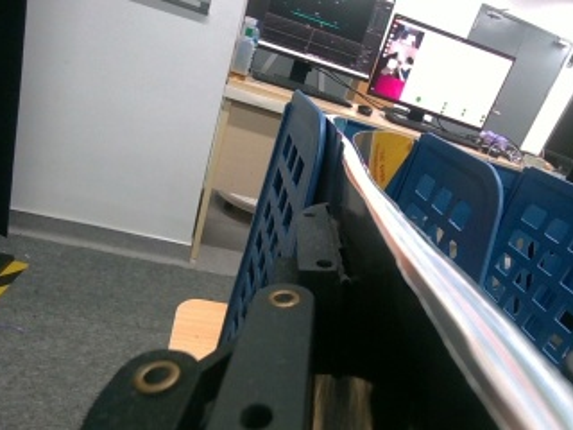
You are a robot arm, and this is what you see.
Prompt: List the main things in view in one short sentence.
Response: There are blue perforated plastic panels, two monitors on a desk, a bottle, a white wall, grey carpet and black gripper parts.

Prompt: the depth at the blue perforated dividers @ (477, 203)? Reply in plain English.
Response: 0.172 m.

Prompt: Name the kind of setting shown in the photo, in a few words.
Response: An indoor office or lab

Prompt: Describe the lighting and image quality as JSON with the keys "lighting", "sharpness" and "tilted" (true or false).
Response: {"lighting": "bright indoor light", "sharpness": "slightly soft and grainy", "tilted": true}

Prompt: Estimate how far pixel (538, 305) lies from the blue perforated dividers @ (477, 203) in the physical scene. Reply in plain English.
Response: Around 0.099 m.

